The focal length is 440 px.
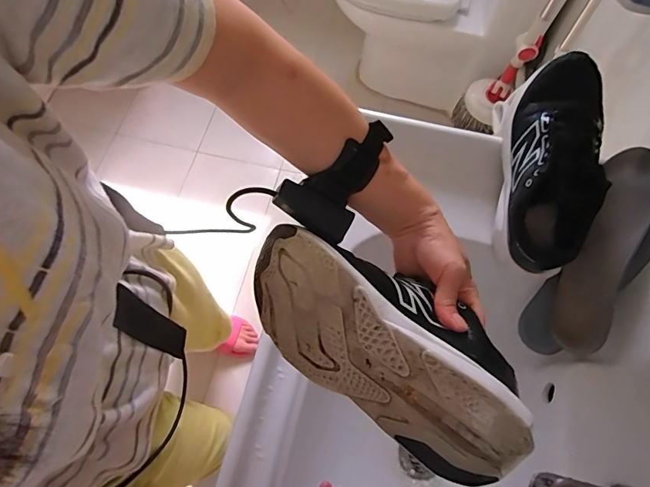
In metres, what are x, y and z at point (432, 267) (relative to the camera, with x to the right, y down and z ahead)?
(0.096, 0.022, 0.382)

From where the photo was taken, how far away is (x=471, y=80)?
1446 mm

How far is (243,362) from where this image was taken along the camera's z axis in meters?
1.340

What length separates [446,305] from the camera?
0.368 metres

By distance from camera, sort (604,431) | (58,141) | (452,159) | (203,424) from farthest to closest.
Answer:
(203,424), (452,159), (604,431), (58,141)

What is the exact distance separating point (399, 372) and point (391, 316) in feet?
0.139

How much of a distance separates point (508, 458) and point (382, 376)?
10.7 cm

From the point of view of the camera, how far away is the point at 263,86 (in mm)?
331

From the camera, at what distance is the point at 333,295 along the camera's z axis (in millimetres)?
346

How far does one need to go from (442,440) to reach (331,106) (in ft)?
0.888

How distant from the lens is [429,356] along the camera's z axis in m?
0.314

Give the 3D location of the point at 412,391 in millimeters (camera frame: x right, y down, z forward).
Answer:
(67, 114, 332)

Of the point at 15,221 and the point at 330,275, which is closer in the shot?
the point at 15,221

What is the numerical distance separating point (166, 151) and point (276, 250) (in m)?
1.402

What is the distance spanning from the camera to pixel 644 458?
43.7 cm

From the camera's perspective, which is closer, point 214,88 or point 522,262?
point 214,88

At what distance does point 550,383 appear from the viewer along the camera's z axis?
50.5cm

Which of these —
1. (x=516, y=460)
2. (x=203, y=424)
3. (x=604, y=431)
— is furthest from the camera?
(x=203, y=424)

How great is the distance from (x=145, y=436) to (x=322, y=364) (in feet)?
0.671

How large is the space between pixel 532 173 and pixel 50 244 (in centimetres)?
44.7

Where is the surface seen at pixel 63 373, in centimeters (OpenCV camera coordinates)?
(-13.1, 6.6, 22.8)

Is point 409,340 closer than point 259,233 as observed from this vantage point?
Yes

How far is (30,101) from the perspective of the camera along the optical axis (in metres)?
0.225
